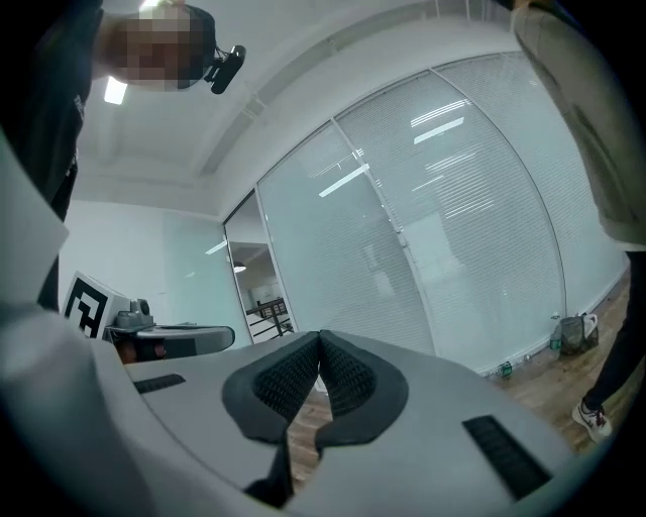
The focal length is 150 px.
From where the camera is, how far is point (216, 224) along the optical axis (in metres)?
2.039

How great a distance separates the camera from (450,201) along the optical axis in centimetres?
75.8

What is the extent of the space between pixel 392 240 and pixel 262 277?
1.499 meters

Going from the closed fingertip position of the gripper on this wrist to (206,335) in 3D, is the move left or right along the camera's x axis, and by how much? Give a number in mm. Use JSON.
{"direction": "left", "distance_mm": 112}

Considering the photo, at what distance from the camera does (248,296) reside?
2.028 meters

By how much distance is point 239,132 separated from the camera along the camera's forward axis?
1.909 meters

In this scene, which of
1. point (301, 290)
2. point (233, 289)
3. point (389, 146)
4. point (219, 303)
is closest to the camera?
point (389, 146)

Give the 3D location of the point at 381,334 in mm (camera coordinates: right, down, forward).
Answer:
(432, 577, 995)

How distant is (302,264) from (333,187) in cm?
69.9

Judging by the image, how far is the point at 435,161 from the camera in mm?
785

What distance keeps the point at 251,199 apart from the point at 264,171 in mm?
419

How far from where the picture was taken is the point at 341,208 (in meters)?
1.137

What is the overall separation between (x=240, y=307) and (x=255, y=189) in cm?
156.7

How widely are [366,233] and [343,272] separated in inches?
13.03

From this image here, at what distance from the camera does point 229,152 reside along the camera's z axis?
6.843 ft

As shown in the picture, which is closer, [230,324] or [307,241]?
[307,241]

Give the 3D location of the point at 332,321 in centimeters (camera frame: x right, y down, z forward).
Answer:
(8.9, 54.1, 118.5)

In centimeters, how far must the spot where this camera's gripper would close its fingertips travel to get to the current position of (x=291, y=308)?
139.7

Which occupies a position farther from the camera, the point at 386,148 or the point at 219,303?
the point at 219,303

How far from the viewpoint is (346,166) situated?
1.107m

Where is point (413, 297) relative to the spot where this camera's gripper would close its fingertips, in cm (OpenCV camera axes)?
(60.4, 22.0, 78.2)

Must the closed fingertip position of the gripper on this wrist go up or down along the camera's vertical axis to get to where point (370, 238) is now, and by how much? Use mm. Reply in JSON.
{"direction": "up", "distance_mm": 169}

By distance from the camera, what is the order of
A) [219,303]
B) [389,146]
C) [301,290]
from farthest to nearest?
1. [219,303]
2. [301,290]
3. [389,146]

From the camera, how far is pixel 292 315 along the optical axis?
1.391 m

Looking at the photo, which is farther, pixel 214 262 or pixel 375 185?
pixel 214 262

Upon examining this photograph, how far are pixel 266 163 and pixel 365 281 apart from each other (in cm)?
167.2

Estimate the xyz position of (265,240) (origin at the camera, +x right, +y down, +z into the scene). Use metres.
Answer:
(-0.591, -0.156, 1.560)
